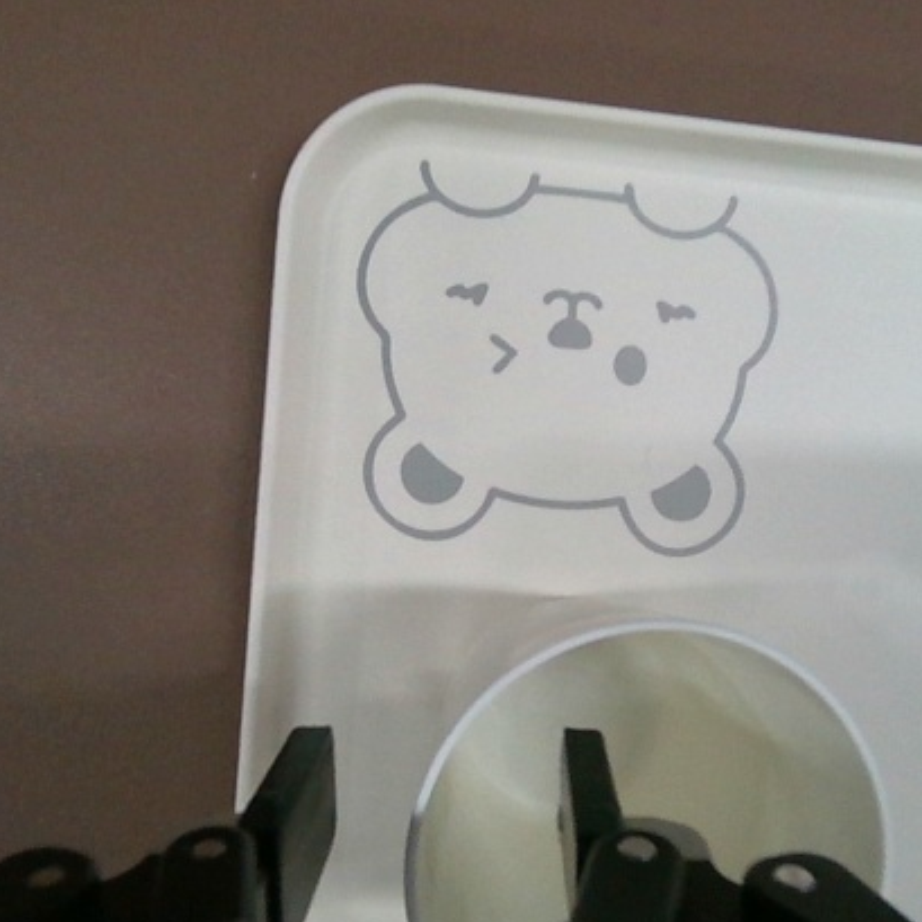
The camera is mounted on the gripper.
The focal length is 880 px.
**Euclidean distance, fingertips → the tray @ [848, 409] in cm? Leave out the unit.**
14.0

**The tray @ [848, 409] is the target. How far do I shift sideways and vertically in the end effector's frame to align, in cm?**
right: 9.9, then up: 7.4

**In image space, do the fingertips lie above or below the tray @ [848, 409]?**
below

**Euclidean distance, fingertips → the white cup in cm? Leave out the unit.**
6.9

